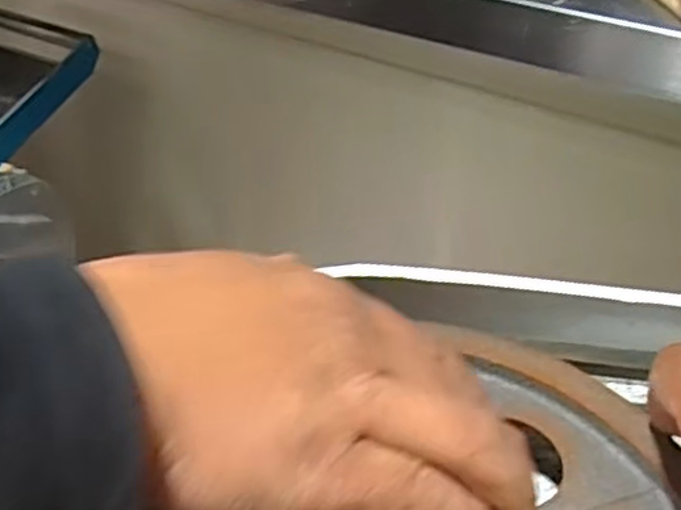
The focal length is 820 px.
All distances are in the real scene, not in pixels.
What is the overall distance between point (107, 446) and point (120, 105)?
1062 mm

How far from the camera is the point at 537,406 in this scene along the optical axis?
328mm

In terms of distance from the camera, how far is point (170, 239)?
1247 mm

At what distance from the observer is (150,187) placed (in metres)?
1.235

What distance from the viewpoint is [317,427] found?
0.766ft

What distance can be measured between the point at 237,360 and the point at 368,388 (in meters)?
0.040

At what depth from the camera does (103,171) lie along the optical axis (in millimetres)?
1250

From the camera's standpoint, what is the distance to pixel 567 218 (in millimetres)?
925

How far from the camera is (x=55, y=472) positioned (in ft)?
0.631

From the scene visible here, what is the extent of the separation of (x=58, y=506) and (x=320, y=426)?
2.76 inches

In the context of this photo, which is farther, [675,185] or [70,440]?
[675,185]

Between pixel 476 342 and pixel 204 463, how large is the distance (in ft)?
0.502

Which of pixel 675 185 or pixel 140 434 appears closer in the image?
pixel 140 434

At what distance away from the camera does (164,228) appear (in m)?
1.249

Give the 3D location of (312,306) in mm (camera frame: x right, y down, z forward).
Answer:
(-8, 15, 256)

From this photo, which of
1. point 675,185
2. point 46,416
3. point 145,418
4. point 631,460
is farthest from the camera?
point 675,185

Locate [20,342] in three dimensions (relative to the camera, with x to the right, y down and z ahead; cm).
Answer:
(-7.4, 1.9, 19.8)

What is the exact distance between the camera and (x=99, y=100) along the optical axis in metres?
1.202

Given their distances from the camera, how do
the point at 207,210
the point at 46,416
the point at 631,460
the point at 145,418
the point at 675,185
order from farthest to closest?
the point at 207,210 > the point at 675,185 > the point at 631,460 > the point at 145,418 > the point at 46,416

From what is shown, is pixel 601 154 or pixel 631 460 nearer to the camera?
pixel 631 460

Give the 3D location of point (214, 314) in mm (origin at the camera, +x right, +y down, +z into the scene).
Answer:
(-35, 16, 236)

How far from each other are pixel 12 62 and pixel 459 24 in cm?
77.4
